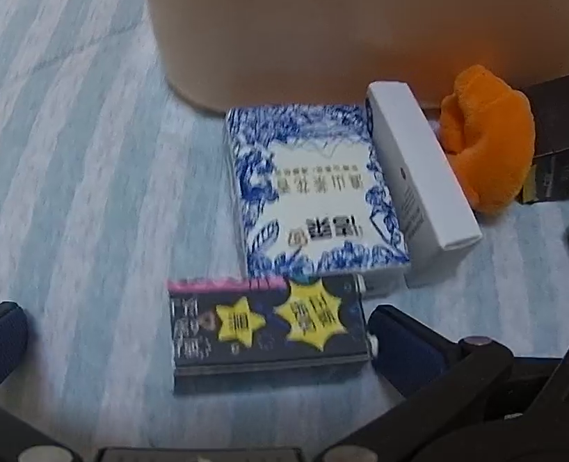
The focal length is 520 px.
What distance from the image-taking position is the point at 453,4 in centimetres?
14.4

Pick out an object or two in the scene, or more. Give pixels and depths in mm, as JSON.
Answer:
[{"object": "blue-and-white patterned box", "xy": [313, 188], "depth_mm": 150}, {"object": "white box", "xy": [423, 174], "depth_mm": 146}]

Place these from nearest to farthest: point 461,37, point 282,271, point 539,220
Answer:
point 282,271
point 461,37
point 539,220

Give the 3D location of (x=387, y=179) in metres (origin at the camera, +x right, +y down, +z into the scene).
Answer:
(0.033, -0.016, 0.162)

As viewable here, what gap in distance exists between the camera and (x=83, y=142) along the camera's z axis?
0.173m

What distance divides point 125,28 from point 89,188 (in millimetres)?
84

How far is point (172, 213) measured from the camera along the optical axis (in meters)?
0.164

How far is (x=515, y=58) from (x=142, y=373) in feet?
0.539

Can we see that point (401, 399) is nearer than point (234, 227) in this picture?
Yes

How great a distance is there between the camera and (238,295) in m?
0.127

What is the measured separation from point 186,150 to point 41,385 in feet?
0.303

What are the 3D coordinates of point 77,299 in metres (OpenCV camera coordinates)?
(-0.061, 0.021, 0.145)

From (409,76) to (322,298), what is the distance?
88mm

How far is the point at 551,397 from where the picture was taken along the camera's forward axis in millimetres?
77

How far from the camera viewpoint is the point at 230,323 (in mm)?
124

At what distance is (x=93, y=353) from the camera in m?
0.139

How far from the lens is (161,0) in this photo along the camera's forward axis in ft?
0.482

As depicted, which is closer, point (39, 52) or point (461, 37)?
point (461, 37)
